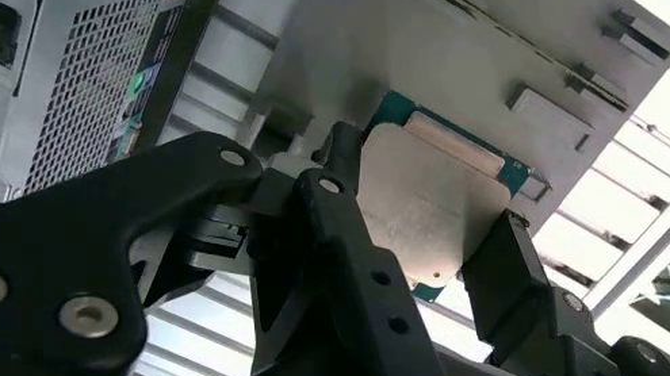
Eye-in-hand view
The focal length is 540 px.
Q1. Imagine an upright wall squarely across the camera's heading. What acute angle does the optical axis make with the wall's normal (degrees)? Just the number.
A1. 65

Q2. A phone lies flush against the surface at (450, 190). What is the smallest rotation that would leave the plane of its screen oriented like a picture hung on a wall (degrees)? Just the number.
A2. 87

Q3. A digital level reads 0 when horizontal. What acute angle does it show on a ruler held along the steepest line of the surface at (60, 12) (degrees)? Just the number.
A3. 89

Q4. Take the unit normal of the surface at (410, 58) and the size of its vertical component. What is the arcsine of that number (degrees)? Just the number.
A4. 89

